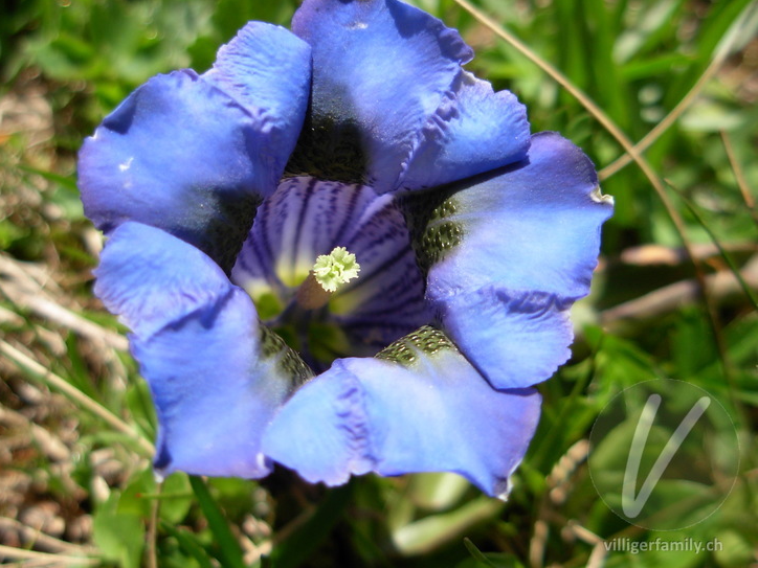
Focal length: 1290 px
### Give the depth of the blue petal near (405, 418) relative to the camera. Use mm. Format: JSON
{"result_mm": 103}

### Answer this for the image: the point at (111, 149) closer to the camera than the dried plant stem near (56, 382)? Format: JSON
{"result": true}

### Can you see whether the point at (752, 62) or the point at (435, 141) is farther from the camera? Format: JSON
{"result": "point at (752, 62)"}

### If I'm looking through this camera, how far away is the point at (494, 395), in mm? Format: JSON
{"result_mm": 105}

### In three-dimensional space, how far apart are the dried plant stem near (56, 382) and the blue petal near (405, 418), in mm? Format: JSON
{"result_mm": 47}

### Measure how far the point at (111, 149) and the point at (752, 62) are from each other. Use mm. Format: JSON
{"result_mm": 104}

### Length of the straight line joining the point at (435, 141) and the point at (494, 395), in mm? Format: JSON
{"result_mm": 22}

